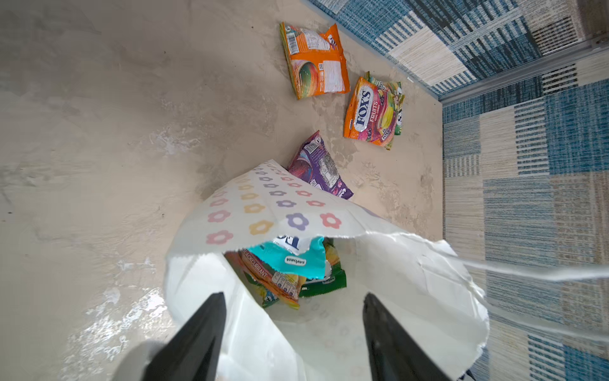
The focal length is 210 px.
Projected onto the approach axis, the distance from the fingertips to the teal packet at (307,264) comes to 10 centimetres.
Projected onto the approach axis, the distance from the fingertips to the multicolour fruit snack packet at (314,52) comes to 43 centimetres.
The side offset from the fingertips to the multicolour fruit snack packet at (314,52) works out to 5 centimetres right.
